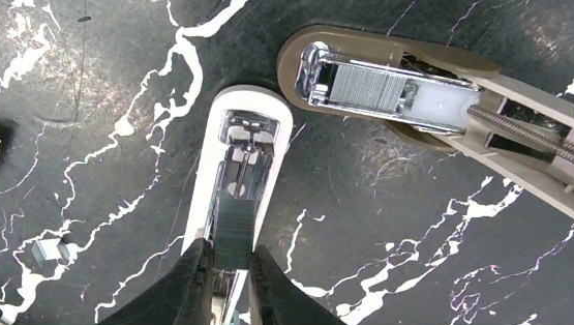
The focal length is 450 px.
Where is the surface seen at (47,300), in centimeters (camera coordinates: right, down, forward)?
(-11.8, 6.8, 20.4)

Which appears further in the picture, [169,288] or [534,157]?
[534,157]

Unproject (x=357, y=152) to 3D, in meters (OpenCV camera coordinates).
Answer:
(0.026, -0.003, 0.177)

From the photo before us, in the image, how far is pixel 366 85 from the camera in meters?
0.146

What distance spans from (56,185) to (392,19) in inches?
5.56

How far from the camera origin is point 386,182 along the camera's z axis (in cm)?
18.5

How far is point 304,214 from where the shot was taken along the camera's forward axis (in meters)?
0.190

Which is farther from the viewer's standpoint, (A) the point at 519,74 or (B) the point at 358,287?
(B) the point at 358,287

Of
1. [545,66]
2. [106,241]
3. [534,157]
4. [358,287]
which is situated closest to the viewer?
[534,157]

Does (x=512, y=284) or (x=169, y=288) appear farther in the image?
(x=512, y=284)

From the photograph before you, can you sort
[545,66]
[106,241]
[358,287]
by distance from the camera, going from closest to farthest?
[545,66] → [106,241] → [358,287]

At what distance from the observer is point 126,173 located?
0.568 ft

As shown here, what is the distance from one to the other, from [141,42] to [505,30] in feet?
0.397

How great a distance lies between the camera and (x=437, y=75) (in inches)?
5.71

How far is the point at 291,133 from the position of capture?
0.170m

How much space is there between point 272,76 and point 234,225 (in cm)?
5.5

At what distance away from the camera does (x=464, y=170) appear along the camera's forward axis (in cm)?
18.5

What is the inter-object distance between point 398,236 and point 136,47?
0.132 meters

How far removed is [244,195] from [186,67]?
1.92 inches

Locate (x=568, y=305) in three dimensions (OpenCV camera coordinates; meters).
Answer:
(0.136, 0.070, 0.228)

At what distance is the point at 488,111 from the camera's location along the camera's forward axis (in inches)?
5.65

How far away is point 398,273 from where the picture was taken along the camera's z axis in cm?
21.0

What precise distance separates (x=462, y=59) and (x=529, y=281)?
0.127 metres
